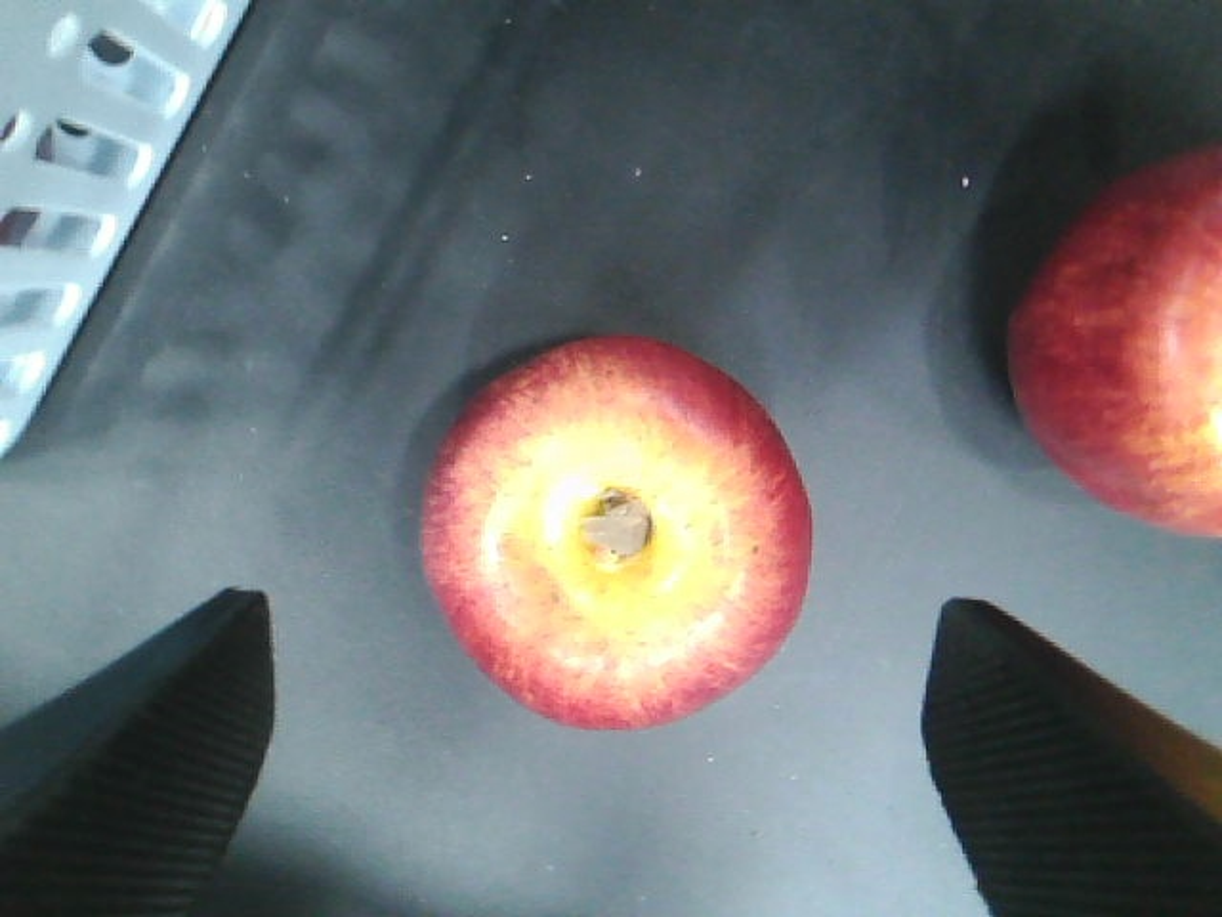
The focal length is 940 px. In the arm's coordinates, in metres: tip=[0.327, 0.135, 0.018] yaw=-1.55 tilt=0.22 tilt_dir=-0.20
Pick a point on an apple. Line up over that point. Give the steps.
Apple: pixel (617, 520)
Where the gripper would land: (600, 551)
Error right in the image ~ 0.003 m
Error up in the image ~ 0.005 m
Image right, in the arm's axes = (cos(yaw), sin(yaw)) = (cos(-1.55), sin(-1.55)) = (0.021, -1.000)
Image up, in the arm's axes = (-sin(yaw), cos(yaw)) = (1.000, 0.021)
Move = error right * image right + error up * image up = 0.003 * (0.021, -1.000) + 0.005 * (1.000, 0.021) = (0.005, -0.003) m
Target = tip + move = (0.327, 0.135) + (0.005, -0.003) = (0.332, 0.132) m
Distance to move = sqrt(0.005**2 + (-0.003)**2) = 0.006 m
Lined up to begin with (within 0.02 m)? 0.006 < 0.02, so yes
